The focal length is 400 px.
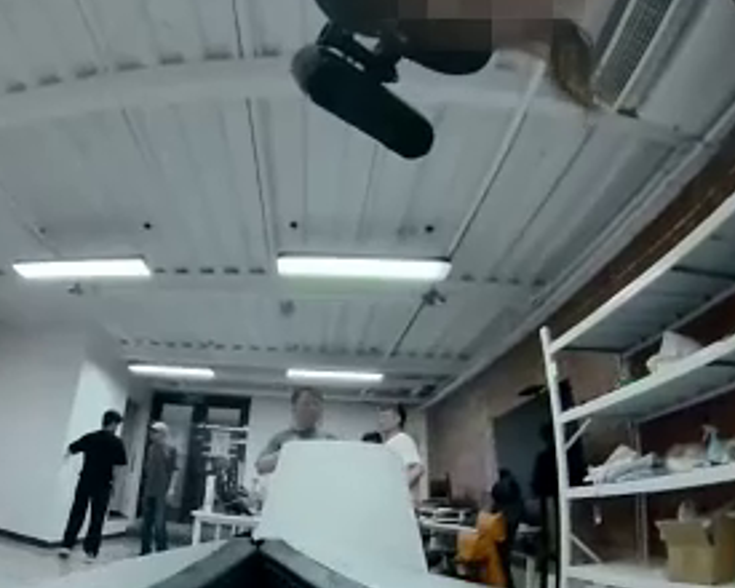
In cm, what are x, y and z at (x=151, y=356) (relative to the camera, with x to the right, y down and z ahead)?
(-310.9, 88.4, 521.4)

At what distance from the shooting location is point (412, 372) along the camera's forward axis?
5720 mm

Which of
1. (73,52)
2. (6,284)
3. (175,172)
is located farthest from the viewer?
(6,284)

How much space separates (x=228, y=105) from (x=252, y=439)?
4.70 metres

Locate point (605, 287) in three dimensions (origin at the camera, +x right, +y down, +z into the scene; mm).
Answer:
(1849, -82, 3110)

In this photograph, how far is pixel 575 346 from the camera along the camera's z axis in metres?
2.55

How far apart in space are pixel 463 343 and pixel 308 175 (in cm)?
352.0

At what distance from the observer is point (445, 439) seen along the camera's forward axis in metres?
5.97

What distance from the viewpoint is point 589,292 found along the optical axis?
331.7 centimetres

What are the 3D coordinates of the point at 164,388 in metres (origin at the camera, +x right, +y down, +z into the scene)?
(-3.080, 1.447, 5.521)

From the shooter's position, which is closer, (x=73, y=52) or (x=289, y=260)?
(x=73, y=52)

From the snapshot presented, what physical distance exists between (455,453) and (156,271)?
14.894 feet

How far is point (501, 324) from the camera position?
482.4 centimetres

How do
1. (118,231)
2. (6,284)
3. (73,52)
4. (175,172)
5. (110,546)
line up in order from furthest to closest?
(110,546), (6,284), (118,231), (175,172), (73,52)

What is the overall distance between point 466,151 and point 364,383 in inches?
156.98

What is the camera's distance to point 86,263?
2602 millimetres

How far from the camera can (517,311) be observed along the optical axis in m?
4.55

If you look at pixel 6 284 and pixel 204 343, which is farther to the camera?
pixel 204 343

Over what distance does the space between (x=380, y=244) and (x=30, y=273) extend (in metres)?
2.98

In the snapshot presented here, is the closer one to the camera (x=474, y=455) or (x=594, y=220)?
(x=594, y=220)

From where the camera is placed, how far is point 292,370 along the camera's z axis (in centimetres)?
524.3

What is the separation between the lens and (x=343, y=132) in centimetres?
244.7

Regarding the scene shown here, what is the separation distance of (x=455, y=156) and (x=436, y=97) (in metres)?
0.71
